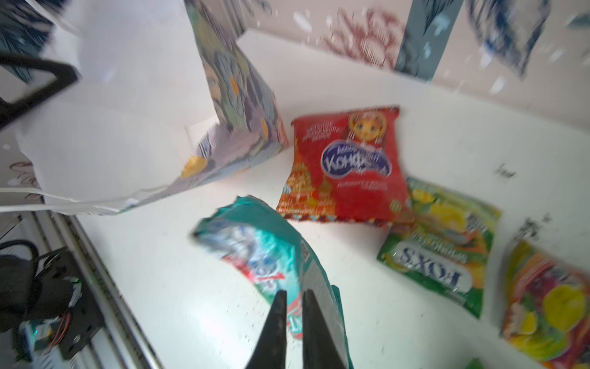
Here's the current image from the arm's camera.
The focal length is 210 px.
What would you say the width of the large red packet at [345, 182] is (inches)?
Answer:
7.6
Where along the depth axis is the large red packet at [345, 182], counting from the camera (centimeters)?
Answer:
34.0
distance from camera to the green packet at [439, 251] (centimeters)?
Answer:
29.3
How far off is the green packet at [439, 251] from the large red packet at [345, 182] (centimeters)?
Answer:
16.0
